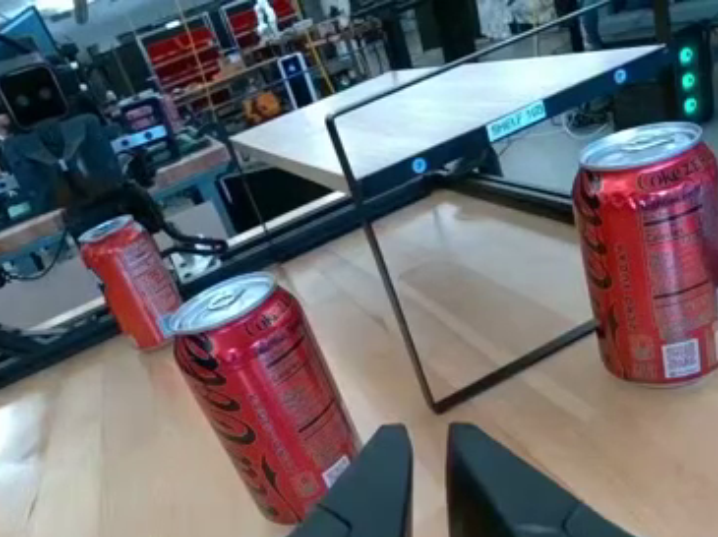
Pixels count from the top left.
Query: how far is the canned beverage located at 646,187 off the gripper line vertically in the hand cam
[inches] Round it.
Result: up 1
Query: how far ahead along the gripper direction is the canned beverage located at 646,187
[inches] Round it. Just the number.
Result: 8
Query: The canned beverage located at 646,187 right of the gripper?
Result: yep
